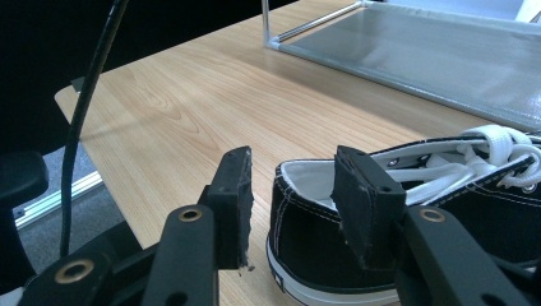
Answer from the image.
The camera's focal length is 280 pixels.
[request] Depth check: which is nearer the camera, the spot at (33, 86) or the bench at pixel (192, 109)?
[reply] the bench at pixel (192, 109)
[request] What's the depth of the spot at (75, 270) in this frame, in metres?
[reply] ~0.054 metres
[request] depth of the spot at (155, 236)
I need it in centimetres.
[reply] ~20.9 centimetres
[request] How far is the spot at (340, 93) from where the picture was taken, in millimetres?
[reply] ~326 millimetres
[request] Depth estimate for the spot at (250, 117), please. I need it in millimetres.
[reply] ~308 millimetres
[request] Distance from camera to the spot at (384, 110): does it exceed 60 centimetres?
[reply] nope
